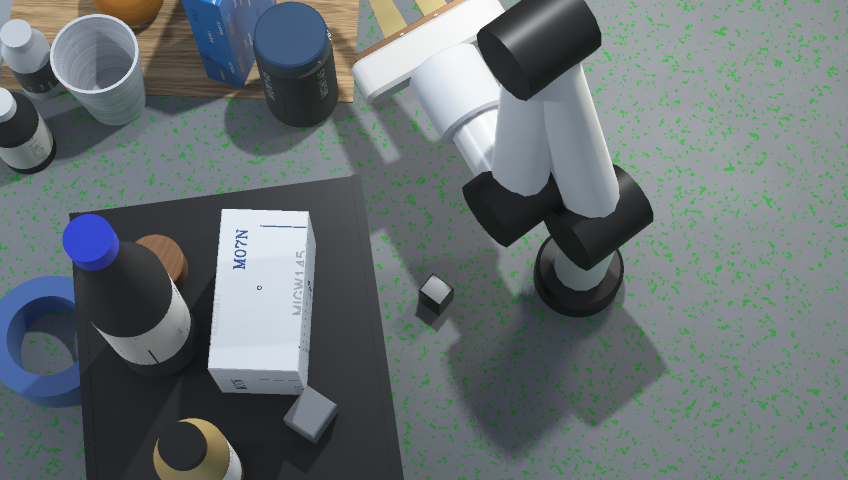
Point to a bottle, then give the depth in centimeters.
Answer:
[130, 298], 86.2 centimeters

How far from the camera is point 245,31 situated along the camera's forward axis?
1330 millimetres

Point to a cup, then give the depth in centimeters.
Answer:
(101, 65), 136.8 centimeters

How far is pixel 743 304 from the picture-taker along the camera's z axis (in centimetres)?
131.5

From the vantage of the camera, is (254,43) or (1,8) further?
(1,8)

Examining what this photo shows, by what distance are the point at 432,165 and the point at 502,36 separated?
0.380 m

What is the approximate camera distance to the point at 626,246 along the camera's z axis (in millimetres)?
1334

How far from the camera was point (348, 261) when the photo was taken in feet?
3.417

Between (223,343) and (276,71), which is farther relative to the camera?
(276,71)

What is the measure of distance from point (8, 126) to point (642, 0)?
653mm

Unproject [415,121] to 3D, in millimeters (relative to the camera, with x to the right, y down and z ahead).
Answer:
(-9, -120, 1377)

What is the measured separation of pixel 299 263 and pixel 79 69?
1.621 ft

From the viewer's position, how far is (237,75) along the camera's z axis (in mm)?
1357

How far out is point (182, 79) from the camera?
1.390 meters

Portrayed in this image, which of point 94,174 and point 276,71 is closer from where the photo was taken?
point 276,71

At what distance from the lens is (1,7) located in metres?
2.331

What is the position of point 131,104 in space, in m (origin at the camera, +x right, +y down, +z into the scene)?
(-0.288, -0.133, 1.337)

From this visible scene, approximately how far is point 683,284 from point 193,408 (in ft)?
1.756

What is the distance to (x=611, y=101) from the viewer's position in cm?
138.5
